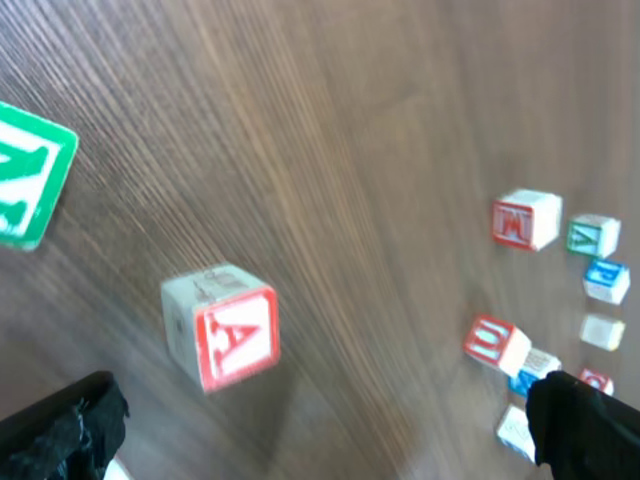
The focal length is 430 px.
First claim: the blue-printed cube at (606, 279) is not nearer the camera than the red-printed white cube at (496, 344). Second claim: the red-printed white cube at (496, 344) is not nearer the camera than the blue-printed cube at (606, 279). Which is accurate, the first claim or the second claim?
the first claim

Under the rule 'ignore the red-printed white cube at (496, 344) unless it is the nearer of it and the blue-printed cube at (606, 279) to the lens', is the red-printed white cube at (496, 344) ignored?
no

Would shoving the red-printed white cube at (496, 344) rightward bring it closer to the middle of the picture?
no

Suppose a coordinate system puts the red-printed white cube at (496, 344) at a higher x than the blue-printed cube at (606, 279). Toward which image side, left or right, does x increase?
left

